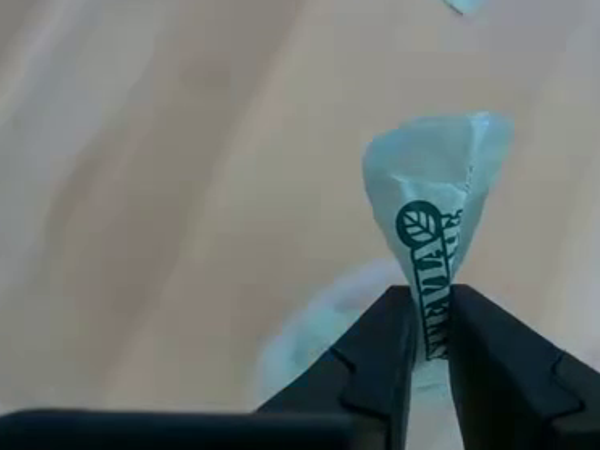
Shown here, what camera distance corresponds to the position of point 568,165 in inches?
11.39

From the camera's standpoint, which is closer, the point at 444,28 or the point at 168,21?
the point at 168,21

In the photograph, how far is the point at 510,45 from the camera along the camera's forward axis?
28.3 cm

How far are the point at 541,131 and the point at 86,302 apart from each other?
24.9 centimetres

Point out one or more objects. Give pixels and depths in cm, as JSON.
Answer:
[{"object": "packet", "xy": [433, 213], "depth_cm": 10.3}]

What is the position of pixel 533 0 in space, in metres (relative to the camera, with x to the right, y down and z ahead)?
(0.136, -0.131, 0.287)

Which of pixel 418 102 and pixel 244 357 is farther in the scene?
pixel 418 102

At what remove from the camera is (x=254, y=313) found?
24.6 cm

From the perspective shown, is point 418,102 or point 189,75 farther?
point 418,102

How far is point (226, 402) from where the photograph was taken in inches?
9.53

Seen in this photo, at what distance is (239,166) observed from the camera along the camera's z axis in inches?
9.72

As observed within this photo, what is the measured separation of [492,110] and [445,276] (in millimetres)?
208

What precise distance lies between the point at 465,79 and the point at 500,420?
24.3 centimetres

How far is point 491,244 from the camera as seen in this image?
0.276 metres

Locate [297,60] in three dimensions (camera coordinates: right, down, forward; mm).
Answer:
(-1, -80, 255)

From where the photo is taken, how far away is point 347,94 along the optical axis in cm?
26.0

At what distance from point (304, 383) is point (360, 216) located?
0.197 metres

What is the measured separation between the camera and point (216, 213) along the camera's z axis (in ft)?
0.801
